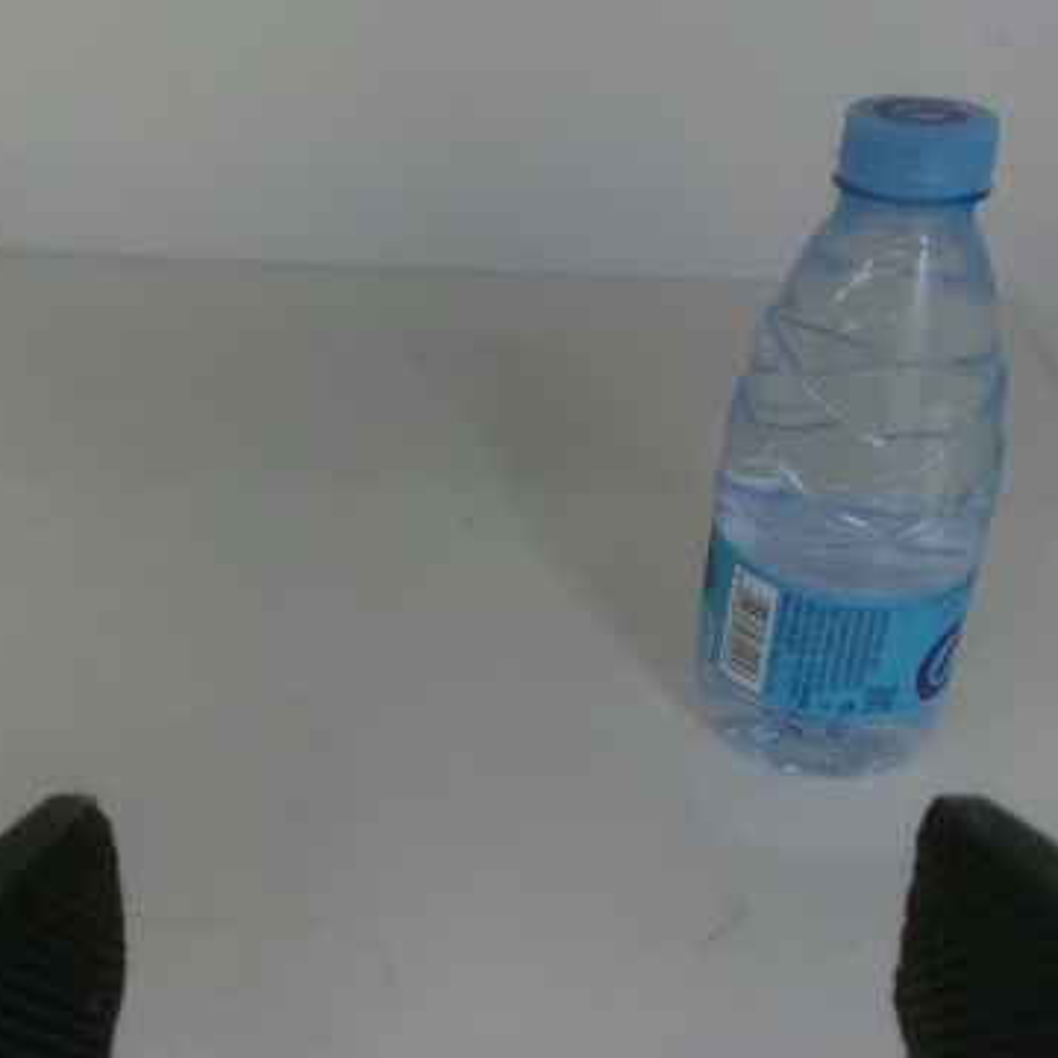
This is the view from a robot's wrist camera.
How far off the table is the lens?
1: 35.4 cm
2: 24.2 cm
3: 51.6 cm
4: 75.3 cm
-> 2
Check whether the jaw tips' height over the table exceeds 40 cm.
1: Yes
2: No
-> 2
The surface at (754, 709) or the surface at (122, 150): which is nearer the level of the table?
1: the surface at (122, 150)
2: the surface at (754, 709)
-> 2
